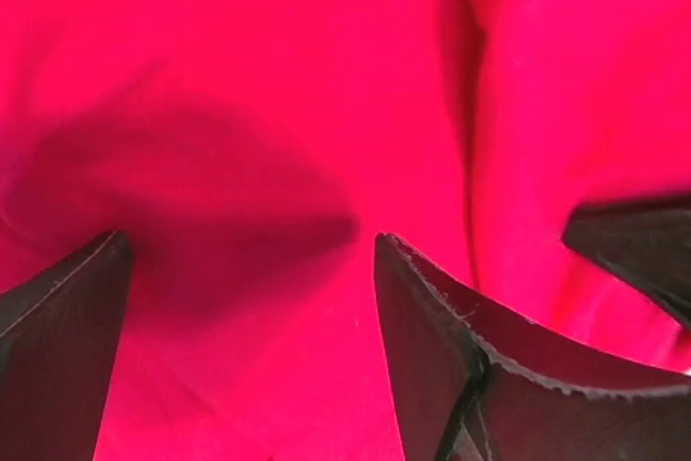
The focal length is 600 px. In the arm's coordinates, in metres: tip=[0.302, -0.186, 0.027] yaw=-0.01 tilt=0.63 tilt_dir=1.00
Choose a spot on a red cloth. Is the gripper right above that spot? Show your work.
Red cloth: at (257, 26)
Where the gripper would land: (241, 233)
Gap right in the picture ≈ 0.004 m
Gap up in the picture ≈ 0.053 m
Picture right, in the arm's axes = (cos(yaw), sin(yaw)) = (cos(-0.01), sin(-0.01)) = (1.000, -0.010)
Picture up, in the arm's axes = (-sin(yaw), cos(yaw)) = (0.010, 1.000)
Move = gap right × picture right + gap up × picture up = 0.004 × (1.000, -0.010) + 0.053 × (0.010, 1.000) = (0.005, 0.053) m
Goal = tip + move = (0.302, -0.186) + (0.005, 0.053) = (0.307, -0.133) m
Length of the move = √(0.005² + 0.053²) = 0.053 m
Lined up (within 0.02 m)? 0.053 ≥ 0.02, so no
